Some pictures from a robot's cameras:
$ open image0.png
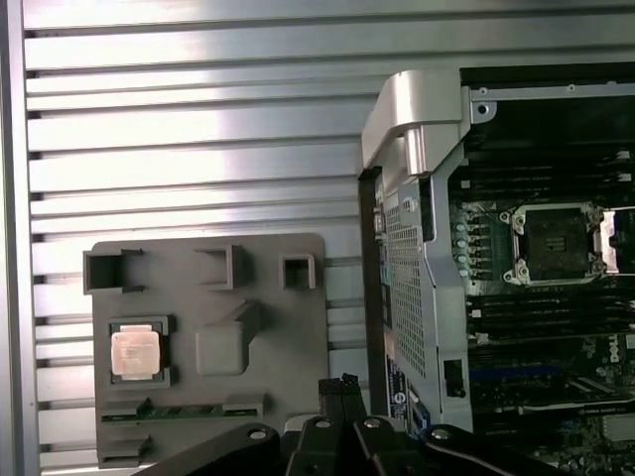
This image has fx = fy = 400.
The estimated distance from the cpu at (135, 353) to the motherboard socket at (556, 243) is 39.8 cm.
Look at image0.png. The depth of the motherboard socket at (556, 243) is 36.3 cm.
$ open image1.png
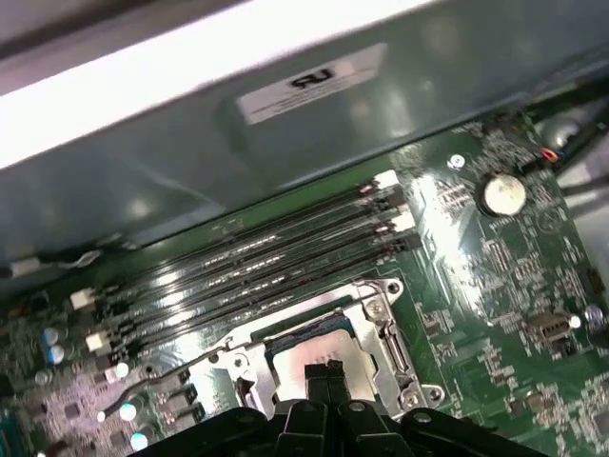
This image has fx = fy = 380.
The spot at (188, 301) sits 18.4 cm from the camera.
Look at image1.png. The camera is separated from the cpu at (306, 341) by 17.7 cm.
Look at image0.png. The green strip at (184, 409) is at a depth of 35.9 cm.
